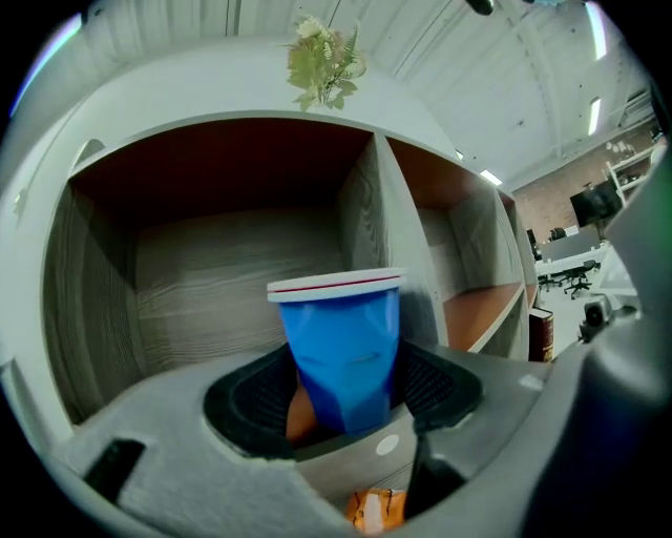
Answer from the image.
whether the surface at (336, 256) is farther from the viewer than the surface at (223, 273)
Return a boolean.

true

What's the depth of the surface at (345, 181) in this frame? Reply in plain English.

Close to 175 millimetres.

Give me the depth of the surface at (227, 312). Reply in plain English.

160 millimetres or so.

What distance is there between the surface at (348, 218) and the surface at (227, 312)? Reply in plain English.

Roughly 184 millimetres.

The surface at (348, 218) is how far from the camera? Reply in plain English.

The surface at (348, 218) sits about 187 millimetres away.

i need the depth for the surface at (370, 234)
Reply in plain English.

149 millimetres.

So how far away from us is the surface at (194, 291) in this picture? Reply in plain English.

The depth is 150 millimetres.

